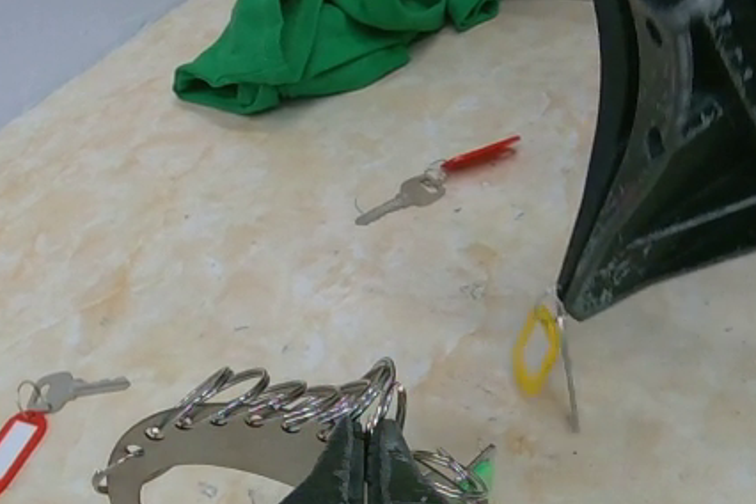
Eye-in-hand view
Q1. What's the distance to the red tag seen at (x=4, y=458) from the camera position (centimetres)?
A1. Close to 32.3cm.

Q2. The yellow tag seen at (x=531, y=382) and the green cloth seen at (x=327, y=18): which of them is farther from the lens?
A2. Looks like the green cloth.

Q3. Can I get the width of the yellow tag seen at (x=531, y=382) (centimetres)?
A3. My estimate is 2.0cm.

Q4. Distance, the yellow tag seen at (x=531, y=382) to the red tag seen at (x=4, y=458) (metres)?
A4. approx 0.244m

